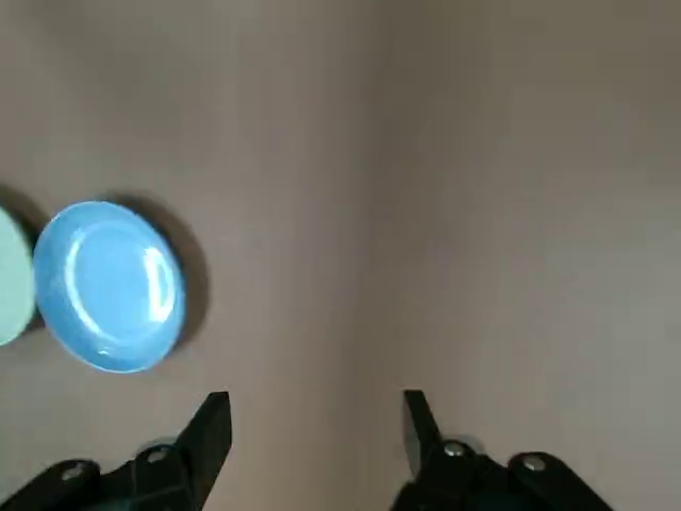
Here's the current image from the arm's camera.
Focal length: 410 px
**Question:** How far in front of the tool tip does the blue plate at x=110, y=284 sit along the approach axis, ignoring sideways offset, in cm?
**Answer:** 34.0

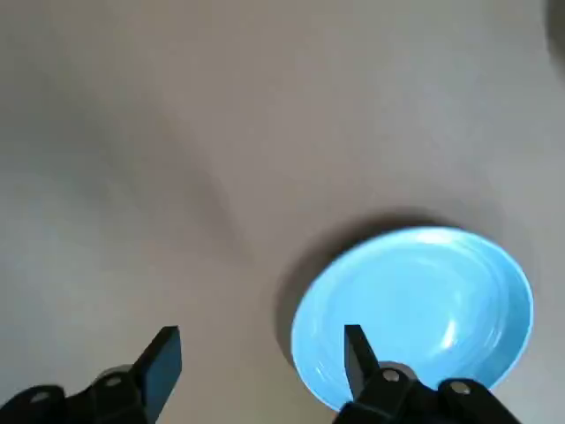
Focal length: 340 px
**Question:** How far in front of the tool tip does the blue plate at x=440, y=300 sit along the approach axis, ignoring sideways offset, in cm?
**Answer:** 12.7

